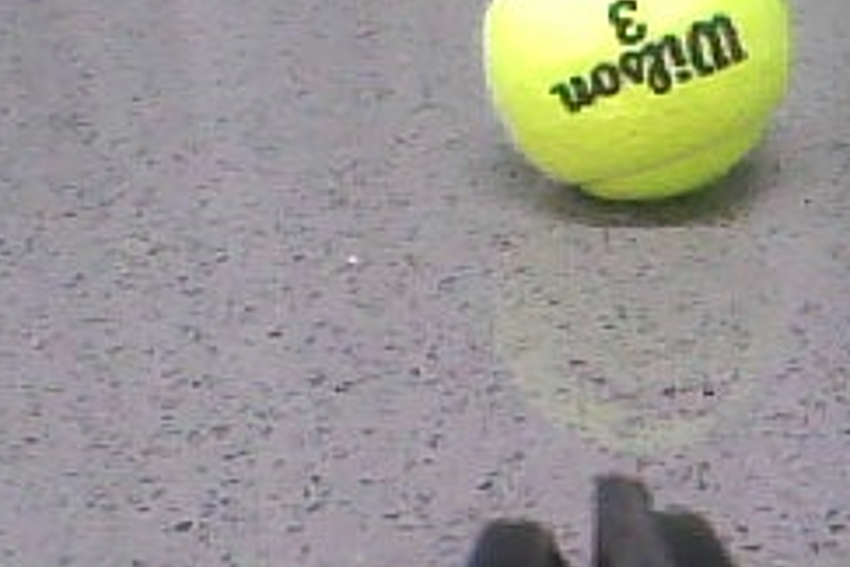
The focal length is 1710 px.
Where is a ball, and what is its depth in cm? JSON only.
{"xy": [638, 22], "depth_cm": 35.7}
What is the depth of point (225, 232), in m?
0.381
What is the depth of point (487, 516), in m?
0.275
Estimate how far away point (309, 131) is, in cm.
43.7
